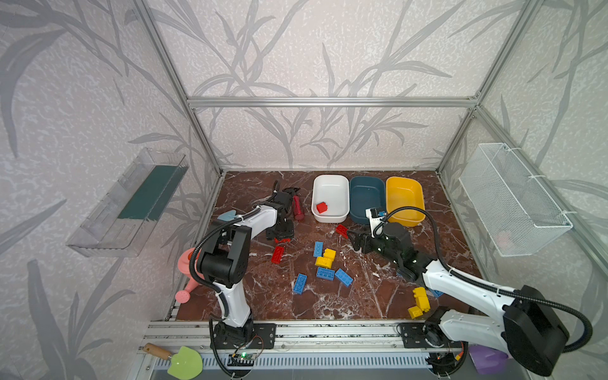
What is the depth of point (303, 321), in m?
0.782
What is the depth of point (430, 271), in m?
0.572
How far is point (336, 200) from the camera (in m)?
1.077
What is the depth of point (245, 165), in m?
1.251
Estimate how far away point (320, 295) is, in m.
0.834
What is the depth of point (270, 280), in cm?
86.9
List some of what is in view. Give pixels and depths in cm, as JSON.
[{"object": "yellow curved brick", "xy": [326, 262], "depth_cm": 89.5}, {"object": "yellow square brick", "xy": [328, 252], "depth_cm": 90.7}, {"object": "blue brick centre low", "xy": [326, 273], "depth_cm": 86.3}, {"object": "yellow small brick", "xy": [414, 312], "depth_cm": 77.7}, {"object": "blue brick", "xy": [346, 279], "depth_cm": 85.6}, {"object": "blue brick upright", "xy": [319, 246], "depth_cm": 95.6}]
